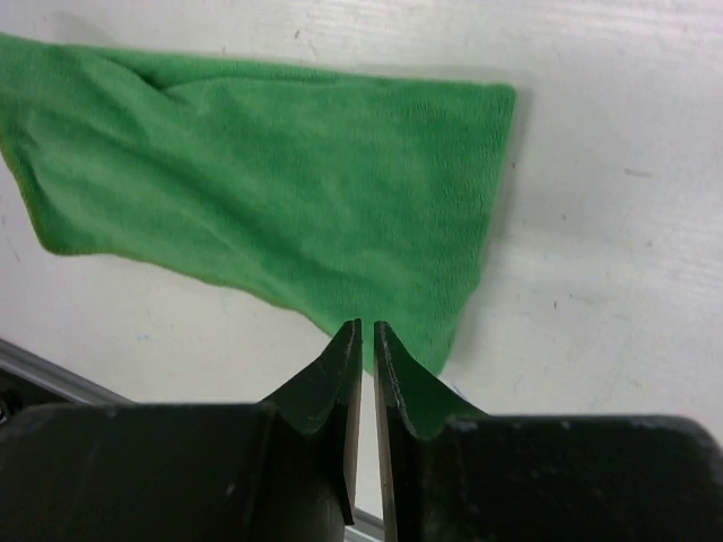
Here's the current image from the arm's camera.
Operator: How far away from the viewer does the point at (275, 78) sit, in centimetres?
Robot: About 21.2 centimeters.
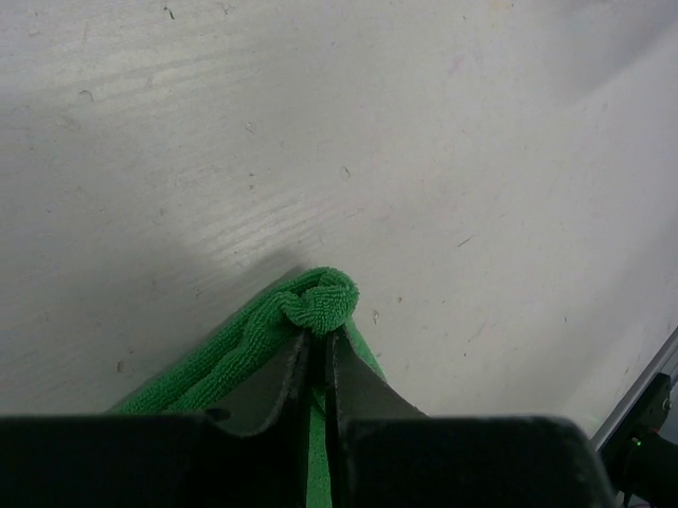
Operator: How far away from the viewer does the point at (619, 180) sit, in centimetres?
Robot: About 30.2 centimeters.
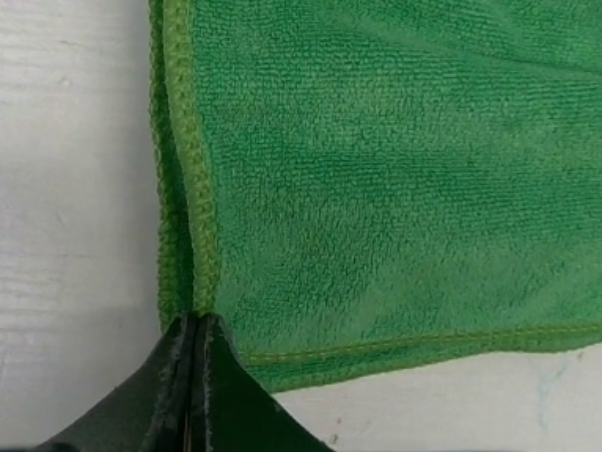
Operator: How far away from the viewer does the point at (242, 267) sit, in centimetres?
Robot: About 15.2 centimeters.
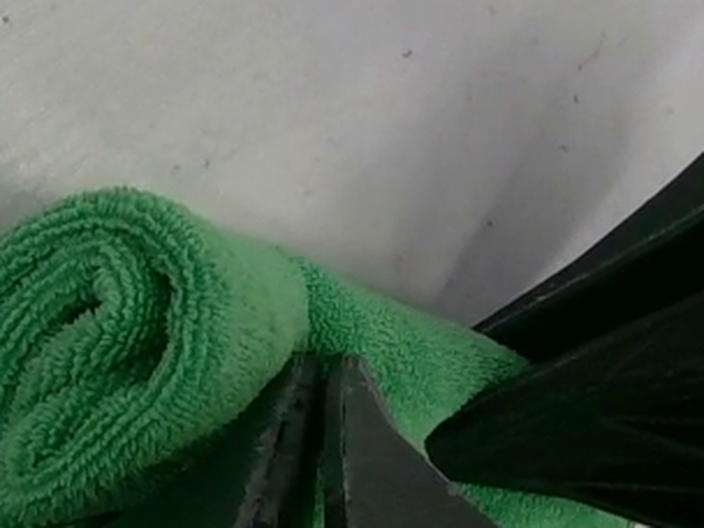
Operator: How far away from the viewer does the point at (253, 443) sit, in centimetres?
Robot: About 10.4 centimeters.
